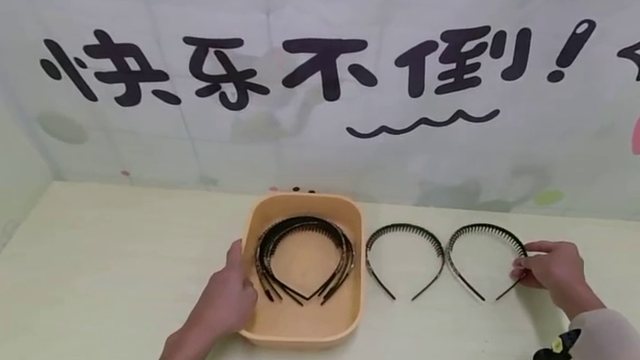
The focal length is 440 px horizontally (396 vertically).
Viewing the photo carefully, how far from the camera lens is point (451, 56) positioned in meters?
0.489

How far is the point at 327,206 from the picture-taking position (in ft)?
2.157

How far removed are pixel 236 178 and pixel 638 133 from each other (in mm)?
586

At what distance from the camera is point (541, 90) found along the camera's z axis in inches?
20.67

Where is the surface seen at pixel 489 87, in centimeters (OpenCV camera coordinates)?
(21.3, -12.8, 53.6)

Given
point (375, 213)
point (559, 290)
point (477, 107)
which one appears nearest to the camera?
point (559, 290)

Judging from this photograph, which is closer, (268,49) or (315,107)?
(268,49)

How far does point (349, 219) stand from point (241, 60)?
0.283 metres

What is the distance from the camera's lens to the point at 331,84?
1.766 ft

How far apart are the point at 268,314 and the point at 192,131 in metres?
0.291

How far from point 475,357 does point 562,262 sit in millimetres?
175

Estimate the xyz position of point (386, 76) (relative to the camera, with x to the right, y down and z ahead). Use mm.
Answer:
(79, -136, 520)

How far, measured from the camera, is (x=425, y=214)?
70.7cm

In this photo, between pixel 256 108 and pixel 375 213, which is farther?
pixel 375 213

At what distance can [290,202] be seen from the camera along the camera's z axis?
2.167ft

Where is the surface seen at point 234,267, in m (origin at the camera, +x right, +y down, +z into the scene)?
(-0.104, 0.119, 0.552)

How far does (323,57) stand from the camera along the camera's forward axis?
1.666 feet

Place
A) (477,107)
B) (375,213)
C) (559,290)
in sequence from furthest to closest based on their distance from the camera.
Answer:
(375,213), (477,107), (559,290)

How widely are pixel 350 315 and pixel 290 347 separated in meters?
0.088

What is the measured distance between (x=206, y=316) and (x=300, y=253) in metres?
0.184

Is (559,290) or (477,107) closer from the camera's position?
(559,290)

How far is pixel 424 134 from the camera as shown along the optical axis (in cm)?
60.6

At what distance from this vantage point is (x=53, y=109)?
0.622 metres
